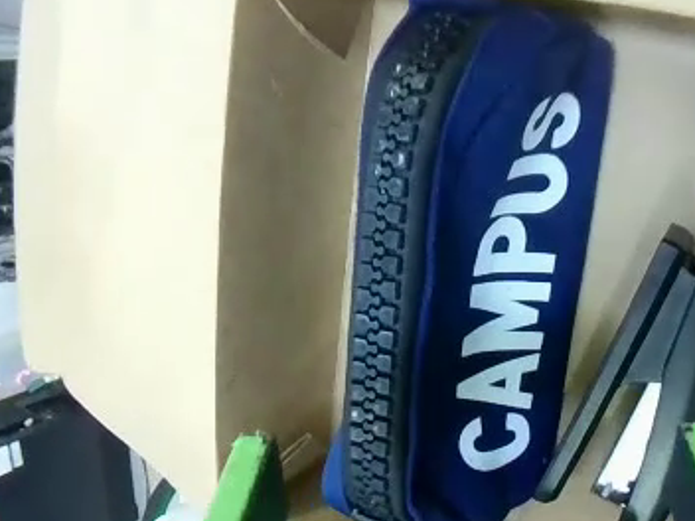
Q1. Measure how far the black stapler @ (660,368) and the spot at pixel (139,470) are from each other. I need it in centimeters.
A1. 216.4 centimetres

Q2. how far behind the navy pouch @ (490,271), depth-wise, is the spot at pixel (139,470)? I need it in centimeters.
A2. 189.0 centimetres

Q3. If I'm looking through this camera, how far away is the spot at pixel (461,62)? I need it in centimeters.
A3. 20.4 centimetres

Q4. Estimate the distance that separates the spot at pixel (91,439) and the navy pouch @ (490,271). I need it in centimeters.
A4. 196.8 centimetres

Q5. distance camera the spot at pixel (514,300)
I need it in centimeters.
A5. 26.4 centimetres

Q6. The spot at pixel (91,439) or the black stapler @ (660,368): which one is farther away from the camera?
A6. the spot at pixel (91,439)

Q7. I'd like the distance from the camera to the spot at pixel (178,468). I need it in centimeters.
A7. 31.8 centimetres

Q8. Is the spot at pixel (26,425) more than 100 centimetres from where the picture was taken?
A8. yes

